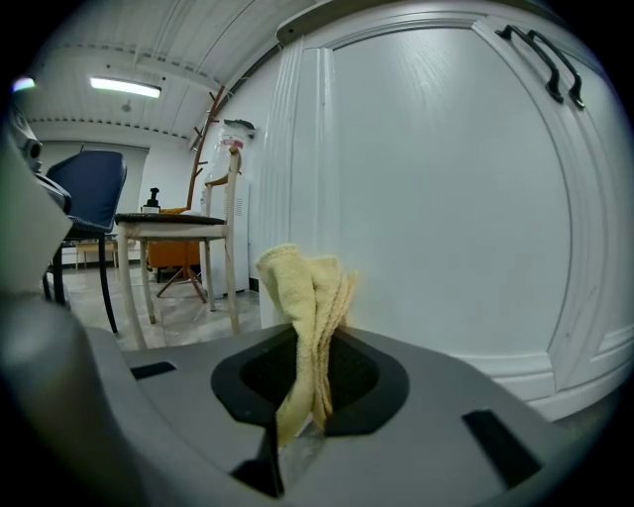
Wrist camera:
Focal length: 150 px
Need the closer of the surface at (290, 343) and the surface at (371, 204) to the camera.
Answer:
That's the surface at (290, 343).
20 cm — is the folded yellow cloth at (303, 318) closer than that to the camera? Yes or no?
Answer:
Yes.
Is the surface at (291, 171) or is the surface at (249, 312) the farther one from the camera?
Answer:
That would be the surface at (249, 312).
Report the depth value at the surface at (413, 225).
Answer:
The surface at (413, 225) sits about 9.1 cm away.
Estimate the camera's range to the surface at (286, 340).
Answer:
Approximately 7.8 cm.
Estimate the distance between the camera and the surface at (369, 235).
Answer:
Close to 10.7 cm.
